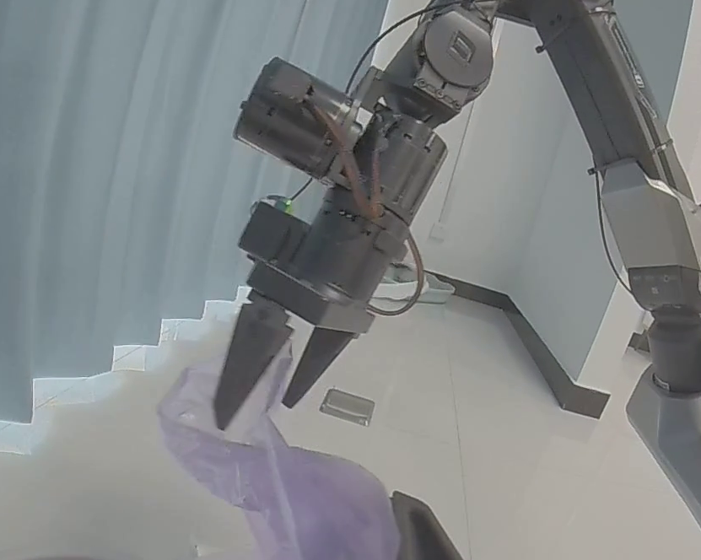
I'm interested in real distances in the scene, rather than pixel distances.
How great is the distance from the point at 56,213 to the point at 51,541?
494 mm

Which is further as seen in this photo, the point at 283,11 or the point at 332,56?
the point at 332,56

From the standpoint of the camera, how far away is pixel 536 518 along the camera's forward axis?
0.725m

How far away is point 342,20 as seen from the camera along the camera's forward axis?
1460 mm

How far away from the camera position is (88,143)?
0.641m

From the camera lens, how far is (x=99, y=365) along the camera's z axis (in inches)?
30.61

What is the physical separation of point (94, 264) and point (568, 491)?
3.433ft

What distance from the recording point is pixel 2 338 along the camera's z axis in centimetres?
53.9

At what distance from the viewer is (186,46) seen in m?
0.778

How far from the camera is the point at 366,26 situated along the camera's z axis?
1.734 m

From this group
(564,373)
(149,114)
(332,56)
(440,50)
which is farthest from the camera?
(332,56)

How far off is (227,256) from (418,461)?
0.776m

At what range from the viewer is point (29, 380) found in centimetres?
58.7

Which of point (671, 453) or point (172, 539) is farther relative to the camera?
point (172, 539)

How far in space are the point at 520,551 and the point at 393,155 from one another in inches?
27.58

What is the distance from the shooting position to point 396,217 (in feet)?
0.927

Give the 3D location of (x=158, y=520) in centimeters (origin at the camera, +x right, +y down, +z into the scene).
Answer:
(-27.6, 34.1, 54.6)

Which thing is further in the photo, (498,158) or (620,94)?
(498,158)

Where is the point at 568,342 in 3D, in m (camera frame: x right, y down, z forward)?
(0.713, 0.208, 1.324)

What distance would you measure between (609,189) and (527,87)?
1954mm

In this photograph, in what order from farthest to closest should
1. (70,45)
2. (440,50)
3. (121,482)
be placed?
(121,482), (70,45), (440,50)

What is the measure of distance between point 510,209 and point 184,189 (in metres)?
1.700

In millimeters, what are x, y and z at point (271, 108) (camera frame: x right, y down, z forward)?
(-49, -104, 253)
